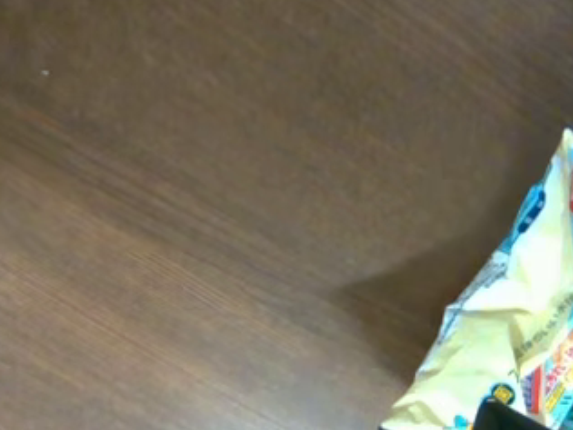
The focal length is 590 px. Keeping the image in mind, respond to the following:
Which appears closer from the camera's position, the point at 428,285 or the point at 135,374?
the point at 135,374

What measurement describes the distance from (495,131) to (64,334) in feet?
0.93

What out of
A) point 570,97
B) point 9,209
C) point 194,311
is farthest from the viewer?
point 570,97

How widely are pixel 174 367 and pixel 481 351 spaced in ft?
0.57

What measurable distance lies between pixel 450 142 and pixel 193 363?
0.20 metres

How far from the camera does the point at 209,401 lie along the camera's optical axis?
0.36 metres

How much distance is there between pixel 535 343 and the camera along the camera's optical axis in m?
0.34

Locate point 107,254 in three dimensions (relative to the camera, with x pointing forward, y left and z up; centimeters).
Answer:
(33.4, 10.5, -2.3)

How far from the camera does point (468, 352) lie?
340 mm

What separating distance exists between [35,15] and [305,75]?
156 millimetres

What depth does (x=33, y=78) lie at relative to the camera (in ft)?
1.03

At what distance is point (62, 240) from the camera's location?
327 mm

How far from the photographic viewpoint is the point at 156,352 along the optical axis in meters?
0.35

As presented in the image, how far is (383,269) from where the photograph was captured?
371mm

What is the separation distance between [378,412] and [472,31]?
0.24 m

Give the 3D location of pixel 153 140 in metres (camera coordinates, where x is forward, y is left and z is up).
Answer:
(0.333, 0.077, 0.043)

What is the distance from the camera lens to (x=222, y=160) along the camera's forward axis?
34.3 centimetres

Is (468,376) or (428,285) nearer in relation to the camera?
(468,376)

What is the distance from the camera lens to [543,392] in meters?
0.37

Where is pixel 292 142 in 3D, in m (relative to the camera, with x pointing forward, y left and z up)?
(0.351, -0.002, 0.042)

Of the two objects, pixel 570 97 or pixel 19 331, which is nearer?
pixel 19 331

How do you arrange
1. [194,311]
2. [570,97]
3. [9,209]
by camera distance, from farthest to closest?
[570,97]
[194,311]
[9,209]

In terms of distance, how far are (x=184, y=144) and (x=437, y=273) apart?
0.17 meters
